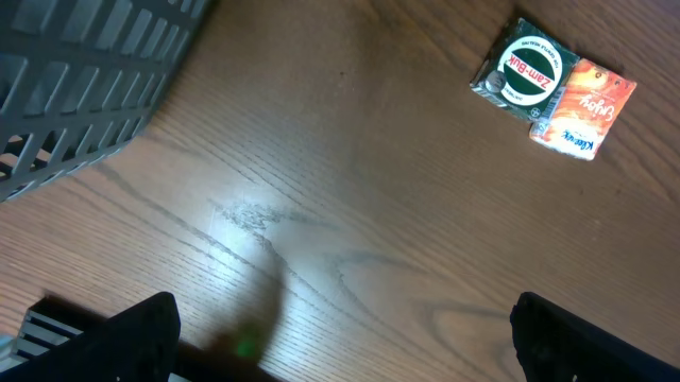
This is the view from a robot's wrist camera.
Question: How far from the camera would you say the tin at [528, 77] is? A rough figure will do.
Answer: Approximately 29 centimetres.

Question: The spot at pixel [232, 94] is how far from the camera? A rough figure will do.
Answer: Approximately 31 centimetres.

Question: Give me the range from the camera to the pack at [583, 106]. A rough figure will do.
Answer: Approximately 29 centimetres.

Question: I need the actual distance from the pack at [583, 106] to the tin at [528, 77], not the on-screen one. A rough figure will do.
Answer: Approximately 5 centimetres.

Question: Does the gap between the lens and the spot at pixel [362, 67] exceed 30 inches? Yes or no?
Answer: No.

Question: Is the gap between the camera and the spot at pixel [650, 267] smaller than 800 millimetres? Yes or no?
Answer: Yes.

